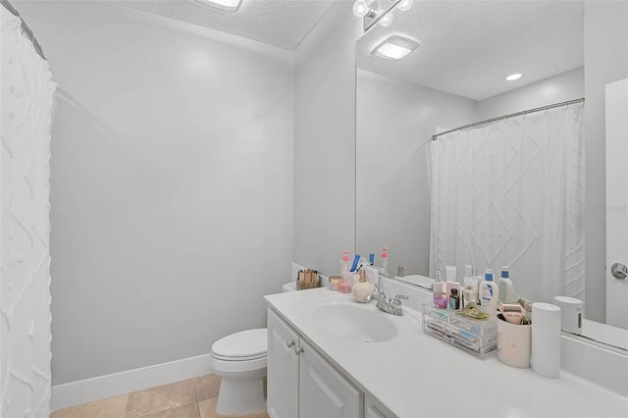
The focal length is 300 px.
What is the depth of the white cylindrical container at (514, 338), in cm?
88.3
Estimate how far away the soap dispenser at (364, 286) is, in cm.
150.8
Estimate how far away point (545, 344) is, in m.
0.833
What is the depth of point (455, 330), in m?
1.000
